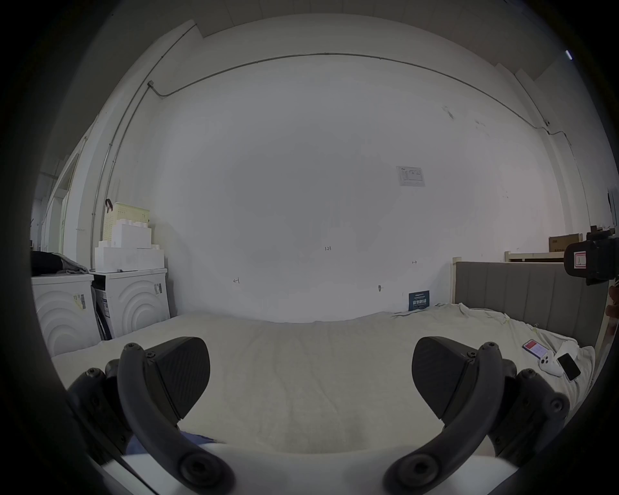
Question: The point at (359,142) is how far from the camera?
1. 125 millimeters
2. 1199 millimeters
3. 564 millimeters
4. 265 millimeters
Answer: 2.

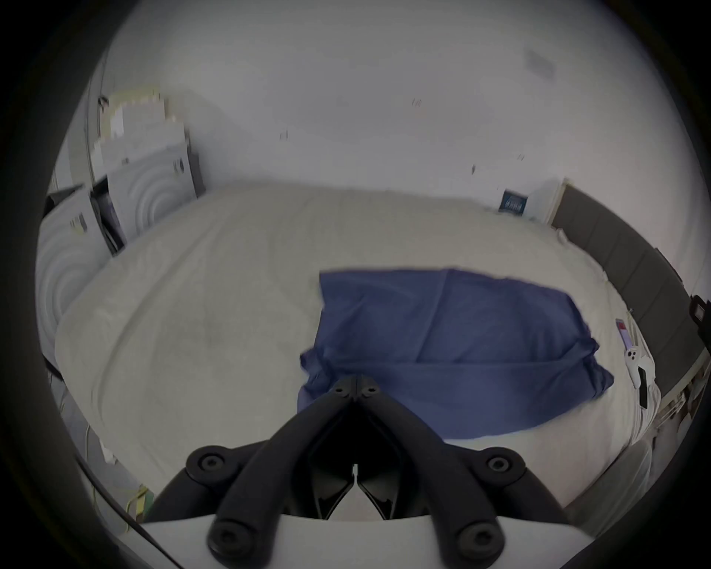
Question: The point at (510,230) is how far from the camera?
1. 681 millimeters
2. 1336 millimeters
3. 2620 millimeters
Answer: 1.

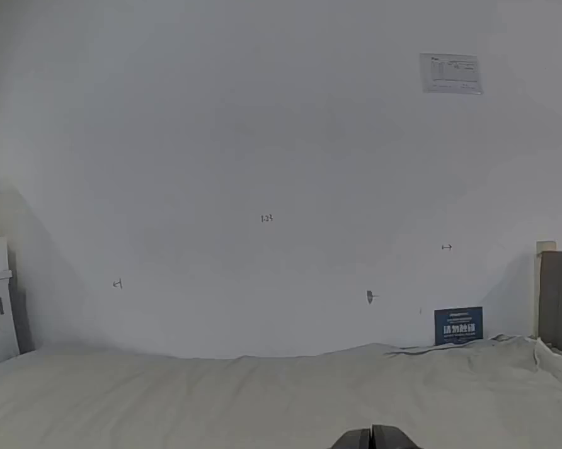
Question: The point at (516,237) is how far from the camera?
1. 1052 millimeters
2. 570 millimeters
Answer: 1.

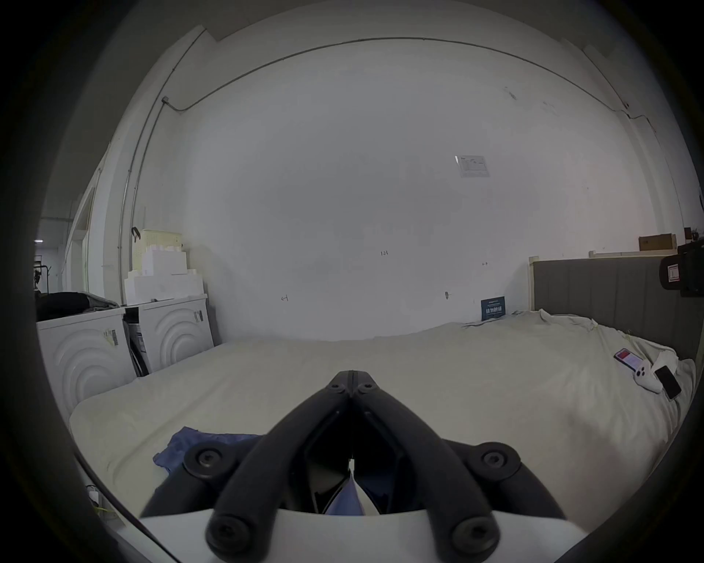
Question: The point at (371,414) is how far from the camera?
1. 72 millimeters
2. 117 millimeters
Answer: 1.

